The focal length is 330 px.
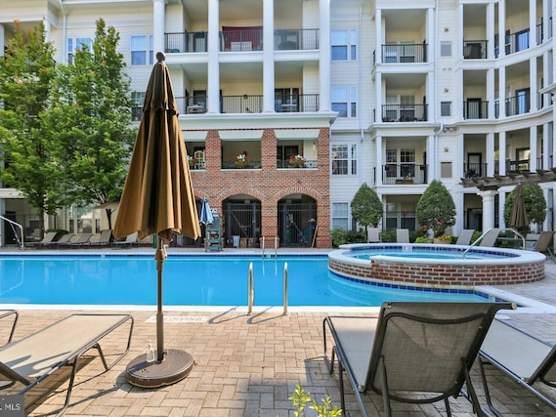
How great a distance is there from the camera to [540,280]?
7.92m

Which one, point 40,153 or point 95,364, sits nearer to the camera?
point 95,364

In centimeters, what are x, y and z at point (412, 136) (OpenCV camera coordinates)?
(692, -372, 1711)

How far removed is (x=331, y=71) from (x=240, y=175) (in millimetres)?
7647

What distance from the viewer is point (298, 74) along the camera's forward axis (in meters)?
17.5

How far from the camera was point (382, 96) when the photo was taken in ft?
56.9

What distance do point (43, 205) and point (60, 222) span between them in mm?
2097

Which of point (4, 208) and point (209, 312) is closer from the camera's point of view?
point (209, 312)

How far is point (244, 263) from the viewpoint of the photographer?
40.0 feet

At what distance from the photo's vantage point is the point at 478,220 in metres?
19.1

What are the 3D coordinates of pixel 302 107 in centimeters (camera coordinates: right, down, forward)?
(124, -515, 1688)

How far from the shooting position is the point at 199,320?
4591mm

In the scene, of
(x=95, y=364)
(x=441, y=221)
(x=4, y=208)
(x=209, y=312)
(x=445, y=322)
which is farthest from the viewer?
(x=4, y=208)

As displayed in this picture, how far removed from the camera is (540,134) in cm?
1702

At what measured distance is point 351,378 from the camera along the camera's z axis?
2.41 meters

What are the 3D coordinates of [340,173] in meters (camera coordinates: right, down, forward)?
(3.32, -1.88, 17.62)

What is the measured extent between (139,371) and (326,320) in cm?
188

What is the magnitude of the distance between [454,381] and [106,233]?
661 inches

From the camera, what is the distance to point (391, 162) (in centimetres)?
1837

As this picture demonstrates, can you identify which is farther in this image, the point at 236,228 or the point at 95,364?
the point at 236,228

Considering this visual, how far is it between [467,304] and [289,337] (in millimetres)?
2391

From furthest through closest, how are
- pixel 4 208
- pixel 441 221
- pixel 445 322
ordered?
pixel 4 208, pixel 441 221, pixel 445 322

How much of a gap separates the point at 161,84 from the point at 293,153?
1513 centimetres
